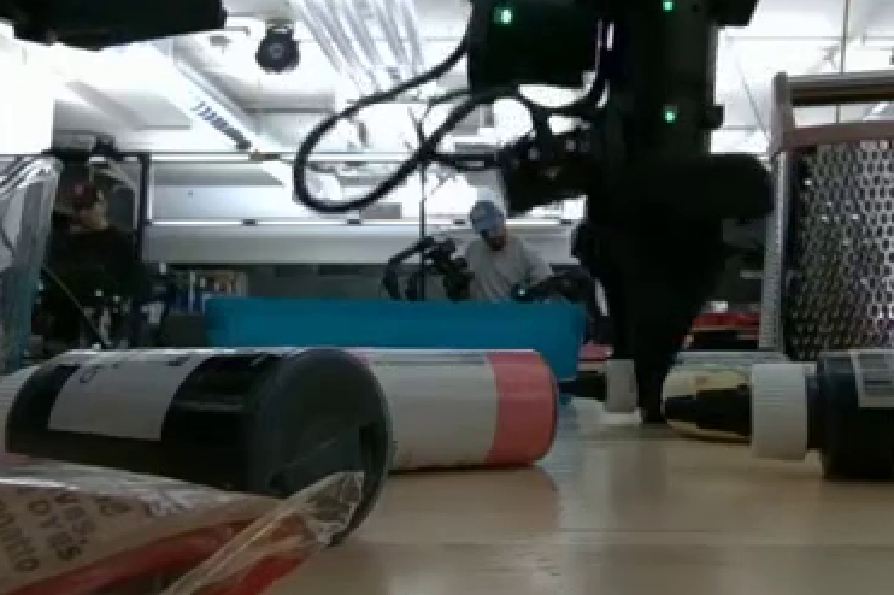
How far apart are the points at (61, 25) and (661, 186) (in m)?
0.285
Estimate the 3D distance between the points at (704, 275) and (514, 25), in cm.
16.3
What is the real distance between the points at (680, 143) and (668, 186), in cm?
7.9
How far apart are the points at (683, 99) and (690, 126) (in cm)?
1.4
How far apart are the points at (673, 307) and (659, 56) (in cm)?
12.8
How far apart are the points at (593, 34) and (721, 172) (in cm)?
13.1
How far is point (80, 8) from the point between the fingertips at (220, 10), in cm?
7.2
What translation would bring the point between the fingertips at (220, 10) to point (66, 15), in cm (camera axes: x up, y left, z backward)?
-2.0, 5.2, 5.6
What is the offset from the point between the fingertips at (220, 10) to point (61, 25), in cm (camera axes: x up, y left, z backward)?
-2.6, 5.2, 5.9
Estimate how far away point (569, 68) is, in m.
0.416
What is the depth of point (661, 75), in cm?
39.6
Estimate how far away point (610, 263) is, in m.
0.443
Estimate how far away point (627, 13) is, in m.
0.412
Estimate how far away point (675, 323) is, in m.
0.375
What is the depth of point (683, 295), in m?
0.374
